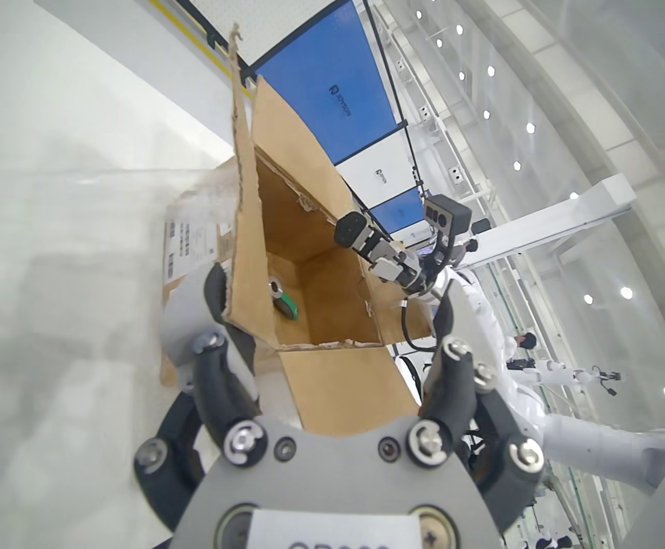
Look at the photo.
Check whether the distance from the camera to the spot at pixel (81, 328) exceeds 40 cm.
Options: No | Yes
No
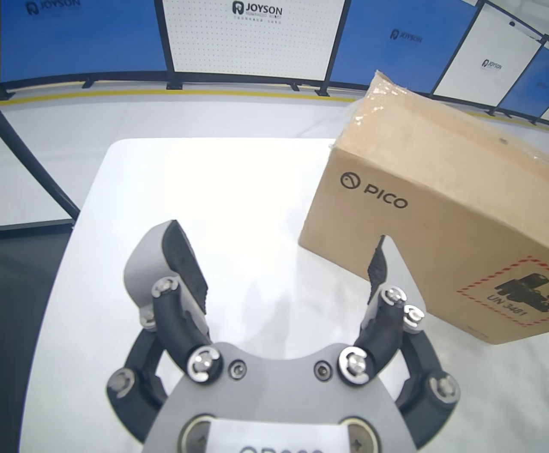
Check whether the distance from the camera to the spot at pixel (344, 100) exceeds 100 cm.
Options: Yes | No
Yes
